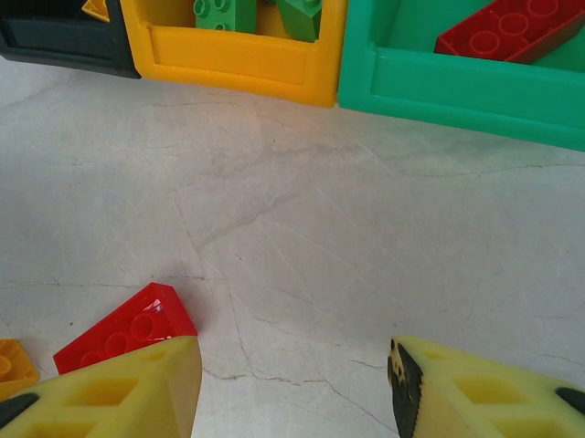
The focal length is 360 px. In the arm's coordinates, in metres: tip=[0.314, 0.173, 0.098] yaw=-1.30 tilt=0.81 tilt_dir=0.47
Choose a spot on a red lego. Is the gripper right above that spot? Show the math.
Red lego: at (153, 317)
Spot straight below the gripper: (329, 349)
Error right in the picture ≈ -0.082 m
Error up in the picture ≈ 0.015 m
Picture right, in the arm's axes = (cos(yaw), sin(yaw)) = (cos(-1.30), sin(-1.30)) = (0.267, -0.964)
Picture up, in the arm's axes = (-sin(yaw), cos(yaw)) = (0.964, 0.267)
Move = error right × picture right + error up × picture up = -0.082 × (0.267, -0.964) + 0.015 × (0.964, 0.267) = (-0.007, 0.083) m
Target = tip + move = (0.314, 0.173) + (-0.007, 0.083) = (0.307, 0.256) m
Distance to move = √((-0.007)² + 0.083²) = 0.083 m
Lined up (within 0.02 m)? 0.083 ≥ 0.02, so no
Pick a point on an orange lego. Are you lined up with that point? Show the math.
Orange lego: at (19, 374)
Spot straight below the gripper: (329, 349)
Error right in the picture ≈ -0.169 m
Error up in the picture ≈ -0.012 m
Picture right, in the arm's axes = (cos(yaw), sin(yaw)) = (cos(-1.30), sin(-1.30)) = (0.267, -0.964)
Picture up, in the arm's axes = (-sin(yaw), cos(yaw)) = (0.964, 0.267)
Move = error right × picture right + error up × picture up = -0.169 × (0.267, -0.964) + (-0.012) × (0.964, 0.267) = (-0.057, 0.160) m
Target = tip + move = (0.314, 0.173) + (-0.057, 0.160) = (0.257, 0.333) m
Distance to move = √((-0.057)² + 0.160²) = 0.170 m
Lined up (within 0.02 m)? 0.170 ≥ 0.02, so no
